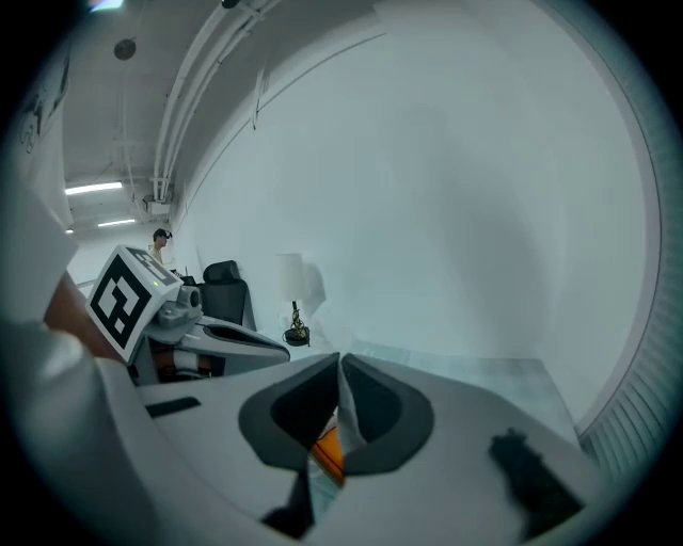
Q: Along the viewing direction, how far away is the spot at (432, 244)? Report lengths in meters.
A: Around 0.445 m
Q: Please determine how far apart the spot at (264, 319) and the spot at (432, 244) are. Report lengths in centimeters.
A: Around 107.5 cm
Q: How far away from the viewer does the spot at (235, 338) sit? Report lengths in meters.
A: Around 0.148 m
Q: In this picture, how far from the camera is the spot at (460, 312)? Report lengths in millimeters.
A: Around 430 mm
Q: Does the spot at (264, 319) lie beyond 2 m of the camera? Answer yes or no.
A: No
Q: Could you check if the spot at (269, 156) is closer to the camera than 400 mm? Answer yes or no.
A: No
